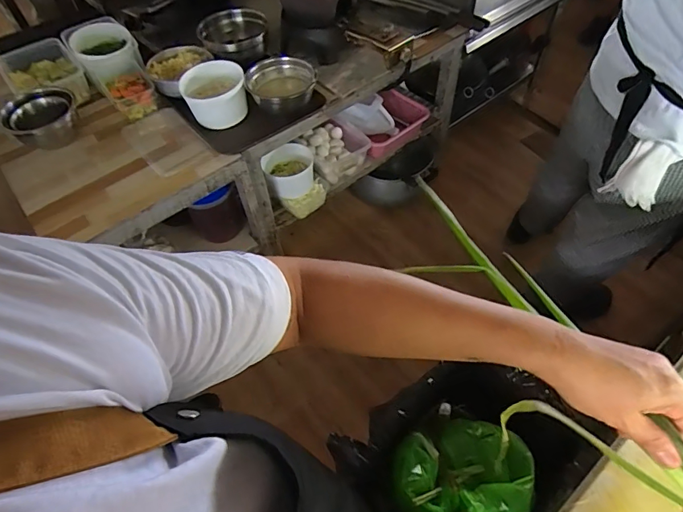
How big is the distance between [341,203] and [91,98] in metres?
0.90

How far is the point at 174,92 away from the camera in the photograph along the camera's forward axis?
3.948 ft

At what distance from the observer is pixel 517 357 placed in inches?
13.68

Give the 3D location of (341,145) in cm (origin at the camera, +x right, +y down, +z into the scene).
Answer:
(0.1, -40.3, 160.1)

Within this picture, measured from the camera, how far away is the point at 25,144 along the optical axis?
1.14m

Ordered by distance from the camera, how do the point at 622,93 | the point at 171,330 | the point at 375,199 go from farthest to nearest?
1. the point at 375,199
2. the point at 622,93
3. the point at 171,330

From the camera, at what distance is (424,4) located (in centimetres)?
147.5

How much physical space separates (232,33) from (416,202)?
0.87 meters

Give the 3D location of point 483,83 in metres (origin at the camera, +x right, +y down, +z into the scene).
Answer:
(0.621, -0.753, 1.913)

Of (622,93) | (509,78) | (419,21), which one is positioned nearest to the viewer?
(622,93)

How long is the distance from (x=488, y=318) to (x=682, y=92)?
0.73 meters

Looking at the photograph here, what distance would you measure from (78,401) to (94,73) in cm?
135.5

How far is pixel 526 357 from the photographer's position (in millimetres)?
345

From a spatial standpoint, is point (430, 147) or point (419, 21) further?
point (430, 147)

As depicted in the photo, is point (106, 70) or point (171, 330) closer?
point (171, 330)

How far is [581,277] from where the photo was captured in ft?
3.90

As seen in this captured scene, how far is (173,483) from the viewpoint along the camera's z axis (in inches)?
7.39

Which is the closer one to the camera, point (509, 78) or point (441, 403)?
point (441, 403)

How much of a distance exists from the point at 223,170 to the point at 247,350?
2.984 ft

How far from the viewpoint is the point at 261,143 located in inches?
46.22

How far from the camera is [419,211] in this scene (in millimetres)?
1728

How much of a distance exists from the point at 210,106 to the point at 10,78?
66.7 cm

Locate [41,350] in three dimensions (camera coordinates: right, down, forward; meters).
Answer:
(-0.127, 0.040, 0.186)
